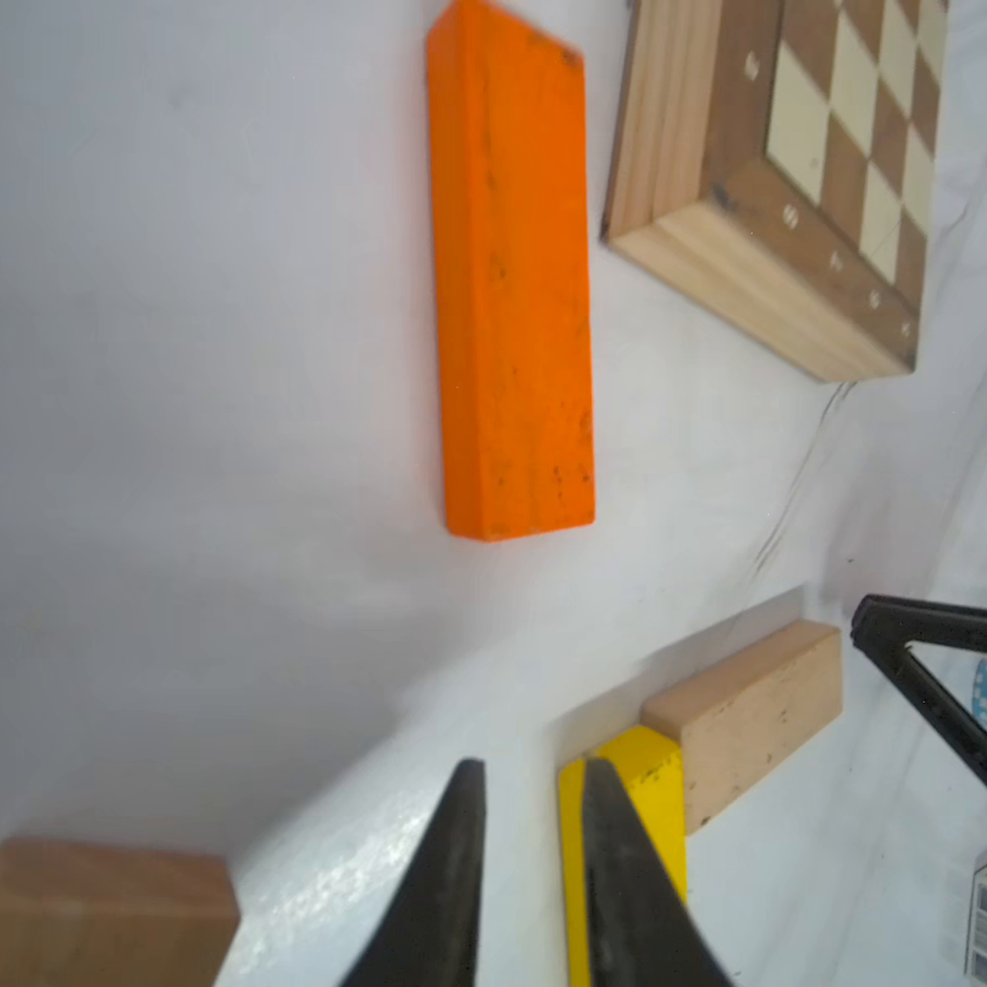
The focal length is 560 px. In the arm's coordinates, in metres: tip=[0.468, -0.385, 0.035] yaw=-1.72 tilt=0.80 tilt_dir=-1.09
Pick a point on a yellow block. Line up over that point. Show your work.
Yellow block: at (637, 752)
Where the gripper would land: (462, 743)
Gap right in the picture: about 0.043 m
Gap up in the picture: about -0.012 m
Picture right, in the arm's axes = (cos(yaw), sin(yaw)) = (cos(-1.72), sin(-1.72)) = (-0.149, -0.989)
Picture up, in the arm's axes = (-sin(yaw), cos(yaw)) = (0.989, -0.149)
Move = gap right * picture right + gap up * picture up = 0.043 * (-0.149, -0.989) + (-0.012) * (0.989, -0.149) = (-0.018, -0.041) m
Target = tip + move = (0.468, -0.385) + (-0.018, -0.041) = (0.450, -0.426) m
Length of the move = sqrt((-0.018)^2 + (-0.041)^2) = 0.045 m
Lined up before the move (within 0.02 m)? 0.045 >= 0.02, so no
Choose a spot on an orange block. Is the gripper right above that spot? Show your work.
Orange block: at (506, 80)
Where the gripper would land: (462, 743)
Gap right in the picture: about 0.000 m
Gap up in the picture: about 0.116 m
Picture right, in the arm's axes = (cos(yaw), sin(yaw)) = (cos(-1.72), sin(-1.72)) = (-0.149, -0.989)
Picture up, in the arm's axes = (-sin(yaw), cos(yaw)) = (0.989, -0.149)
Move = gap right * picture right + gap up * picture up = 0.000 * (-0.149, -0.989) + 0.116 * (0.989, -0.149) = (0.115, -0.017) m
Target = tip + move = (0.468, -0.385) + (0.115, -0.017) = (0.583, -0.402) m
Length of the move = sqrt(0.115^2 + (-0.017)^2) = 0.116 m
Lined up (within 0.02 m)? 0.116 >= 0.02, so no
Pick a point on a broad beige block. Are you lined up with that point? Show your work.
Broad beige block: at (78, 913)
Where the gripper would land: (462, 743)
Gap right in the picture: about -0.060 m
Gap up in the picture: about 0.005 m (measured in the arm's xy plane; from this camera angle, the point appears below the landing spot)
Picture right, in the arm's axes = (cos(yaw), sin(yaw)) = (cos(-1.72), sin(-1.72)) = (-0.149, -0.989)
Picture up, in the arm's axes = (-sin(yaw), cos(yaw)) = (0.989, -0.149)
Move = gap right * picture right + gap up * picture up = -0.060 * (-0.149, -0.989) + 0.005 * (0.989, -0.149) = (0.014, 0.059) m
Target = tip + move = (0.468, -0.385) + (0.014, 0.059) = (0.482, -0.326) m
Length of the move = sqrt(0.014^2 + 0.059^2) = 0.061 m
Lined up (within 0.02 m)? 0.061 >= 0.02, so no
